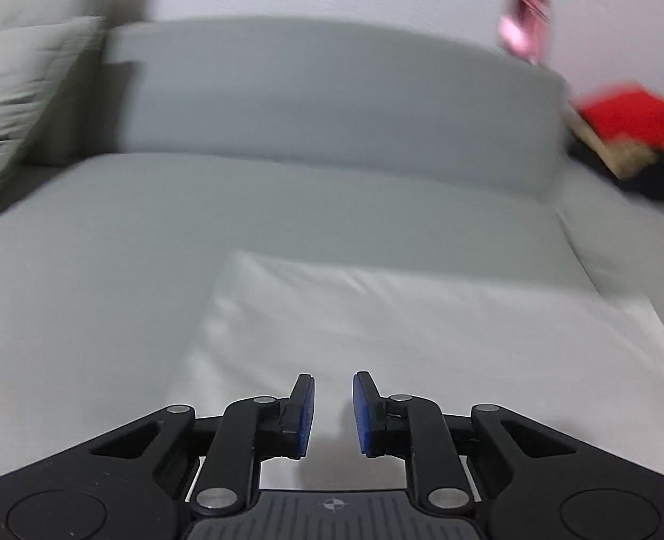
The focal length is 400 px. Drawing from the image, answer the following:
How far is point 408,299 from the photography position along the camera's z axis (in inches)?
12.15

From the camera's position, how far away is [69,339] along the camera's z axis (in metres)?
0.232

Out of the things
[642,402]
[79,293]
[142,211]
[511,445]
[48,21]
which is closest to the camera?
[511,445]

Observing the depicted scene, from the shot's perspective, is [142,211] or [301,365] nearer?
[301,365]

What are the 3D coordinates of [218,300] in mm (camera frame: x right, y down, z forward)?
(-83, 22, 284)

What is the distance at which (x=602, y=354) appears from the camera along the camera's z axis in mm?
268

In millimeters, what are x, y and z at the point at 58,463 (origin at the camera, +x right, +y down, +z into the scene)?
(-54, 38, 58)

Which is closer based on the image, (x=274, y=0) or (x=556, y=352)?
(x=556, y=352)

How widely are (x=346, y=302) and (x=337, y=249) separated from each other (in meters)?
0.079

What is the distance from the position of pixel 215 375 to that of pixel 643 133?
0.676m

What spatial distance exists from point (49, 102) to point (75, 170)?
12.5 cm

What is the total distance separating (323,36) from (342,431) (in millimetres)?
591

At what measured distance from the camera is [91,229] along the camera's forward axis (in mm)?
363

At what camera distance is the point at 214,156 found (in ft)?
1.858

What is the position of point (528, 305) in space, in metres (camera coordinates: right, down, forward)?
(0.171, 0.029, 0.317)

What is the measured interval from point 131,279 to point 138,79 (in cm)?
50.4

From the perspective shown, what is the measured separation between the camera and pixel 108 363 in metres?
0.221

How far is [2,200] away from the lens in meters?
0.423

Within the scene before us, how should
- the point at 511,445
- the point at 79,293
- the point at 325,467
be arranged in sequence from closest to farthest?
the point at 511,445 < the point at 325,467 < the point at 79,293

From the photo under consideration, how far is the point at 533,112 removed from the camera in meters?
0.561

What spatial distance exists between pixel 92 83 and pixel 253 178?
45.2 cm

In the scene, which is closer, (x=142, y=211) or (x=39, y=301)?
(x=39, y=301)

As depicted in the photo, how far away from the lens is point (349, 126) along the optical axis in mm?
591
